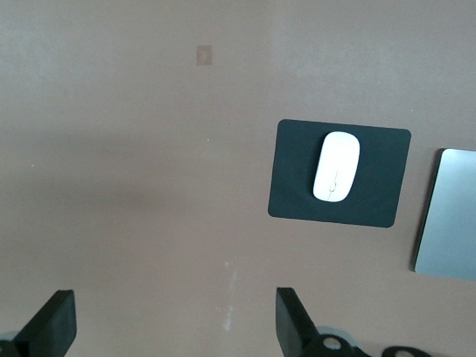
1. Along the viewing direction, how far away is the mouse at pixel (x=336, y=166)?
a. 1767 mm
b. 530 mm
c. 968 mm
b
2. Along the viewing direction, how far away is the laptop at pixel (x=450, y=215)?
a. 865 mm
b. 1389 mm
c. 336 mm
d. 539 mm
d
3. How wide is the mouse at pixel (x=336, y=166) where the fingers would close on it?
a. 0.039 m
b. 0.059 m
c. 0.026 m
b
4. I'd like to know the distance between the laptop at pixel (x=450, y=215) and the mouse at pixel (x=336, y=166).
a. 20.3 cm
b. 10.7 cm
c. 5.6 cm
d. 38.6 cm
a
